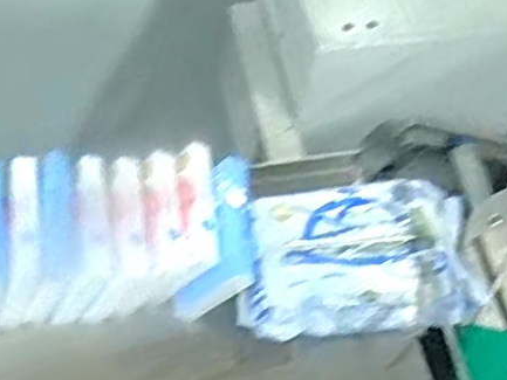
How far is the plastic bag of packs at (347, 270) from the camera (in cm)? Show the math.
Opposite edges: (237, 322), (485, 289)
Actual size ≈ 20.7 cm
Size in pixels = √((485 - 237)² + (322 - 289)²) = 250 px
Focal length ≈ 740 px
Distance = focal length · actual size / size in pixels = 740 · 20.7 / 250 = 61.3 cm
